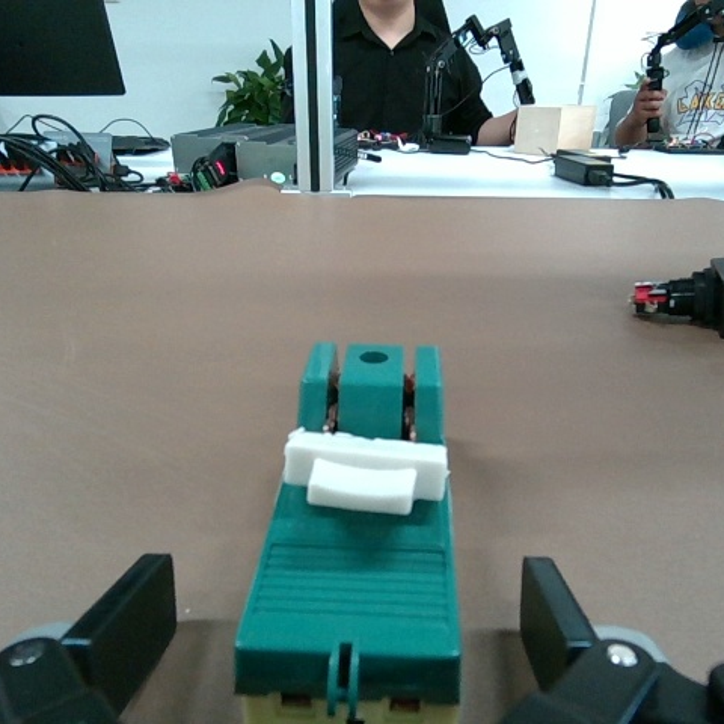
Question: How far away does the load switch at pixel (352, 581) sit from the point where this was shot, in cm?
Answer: ~12.4 cm.

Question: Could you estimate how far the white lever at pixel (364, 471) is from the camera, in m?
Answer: ~0.136 m.

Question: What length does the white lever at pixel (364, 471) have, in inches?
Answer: ~1.5 in.

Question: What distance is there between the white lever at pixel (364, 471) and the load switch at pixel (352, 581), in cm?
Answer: ~2.4 cm.

